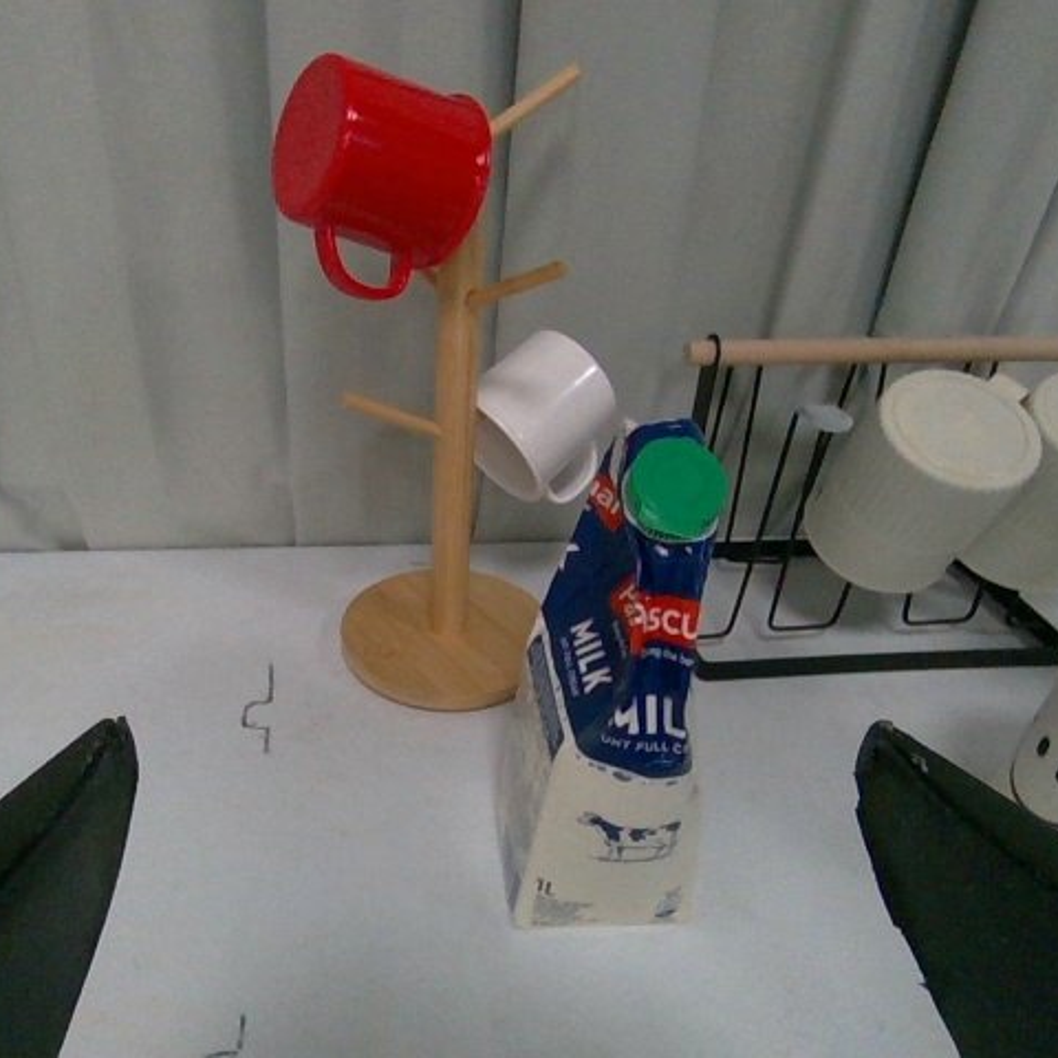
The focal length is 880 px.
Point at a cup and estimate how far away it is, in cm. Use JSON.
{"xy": [543, 397], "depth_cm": 44.8}
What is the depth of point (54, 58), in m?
0.409
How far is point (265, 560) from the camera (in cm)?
60.7
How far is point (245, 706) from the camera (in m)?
0.480
